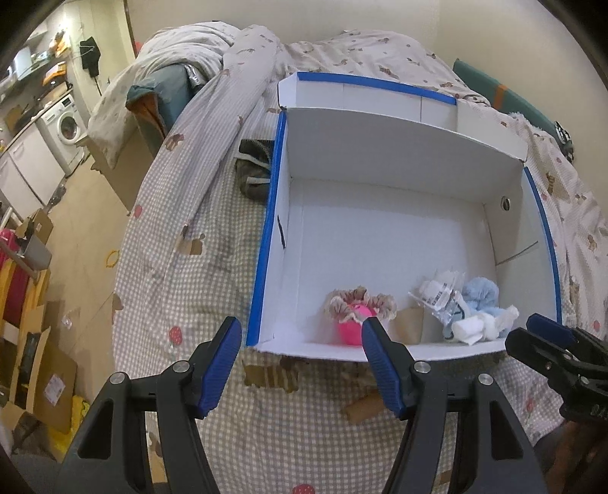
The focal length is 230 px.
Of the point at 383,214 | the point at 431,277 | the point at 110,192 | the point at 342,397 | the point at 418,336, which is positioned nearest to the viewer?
the point at 342,397

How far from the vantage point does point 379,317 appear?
218 mm

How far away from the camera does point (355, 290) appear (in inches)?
9.74

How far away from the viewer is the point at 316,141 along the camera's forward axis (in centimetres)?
24.6

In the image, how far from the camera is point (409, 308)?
0.248 metres

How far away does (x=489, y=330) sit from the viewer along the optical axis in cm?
18.1

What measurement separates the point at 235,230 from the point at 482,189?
14.99 inches

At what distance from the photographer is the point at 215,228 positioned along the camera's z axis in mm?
317

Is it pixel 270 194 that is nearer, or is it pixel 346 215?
pixel 270 194

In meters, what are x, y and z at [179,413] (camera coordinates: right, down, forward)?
(-0.036, 0.045, 0.051)

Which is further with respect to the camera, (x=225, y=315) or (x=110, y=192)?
(x=110, y=192)

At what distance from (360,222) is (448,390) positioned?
25.3 cm

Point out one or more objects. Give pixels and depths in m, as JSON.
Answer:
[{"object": "dark striped garment", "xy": [255, 171], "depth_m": 0.351}, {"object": "white cardboard box", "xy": [380, 236], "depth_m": 0.288}, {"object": "frilly beige scrunchie", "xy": [357, 300], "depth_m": 0.237}, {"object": "checked bedspread", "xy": [182, 266], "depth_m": 0.287}, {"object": "brown cardboard tag", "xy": [410, 323], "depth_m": 0.239}, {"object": "rolled white cloth", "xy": [471, 329], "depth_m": 0.181}]

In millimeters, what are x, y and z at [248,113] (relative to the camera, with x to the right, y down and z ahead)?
(-123, -335, 458)

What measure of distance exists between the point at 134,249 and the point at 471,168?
19.48 inches

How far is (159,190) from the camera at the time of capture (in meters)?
0.313

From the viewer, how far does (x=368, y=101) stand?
36.2 centimetres

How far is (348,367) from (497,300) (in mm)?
210
